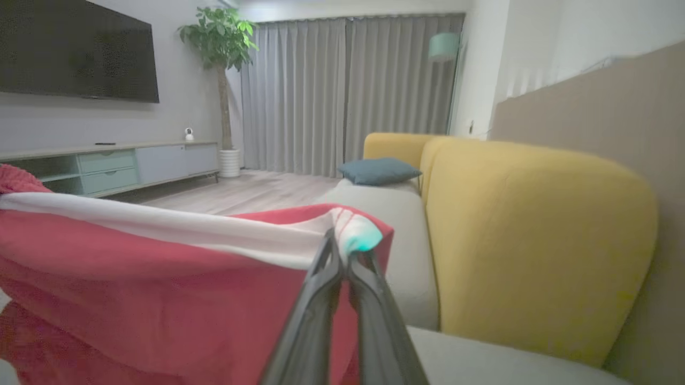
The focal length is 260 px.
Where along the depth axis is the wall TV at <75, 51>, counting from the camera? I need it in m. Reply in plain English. It's about 1.82 metres away.
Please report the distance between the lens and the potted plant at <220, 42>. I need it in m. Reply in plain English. That's 3.04 metres.
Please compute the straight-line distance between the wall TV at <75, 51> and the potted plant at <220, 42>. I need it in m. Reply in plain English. 1.56 metres or so.
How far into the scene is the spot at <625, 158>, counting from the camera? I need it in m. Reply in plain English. Maybe 0.52 metres.
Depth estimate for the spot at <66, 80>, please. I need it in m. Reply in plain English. About 1.81 metres from the camera.
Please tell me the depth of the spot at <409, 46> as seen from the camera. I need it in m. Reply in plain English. About 3.30 metres.
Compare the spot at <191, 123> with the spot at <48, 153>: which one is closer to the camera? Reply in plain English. The spot at <48, 153> is closer.
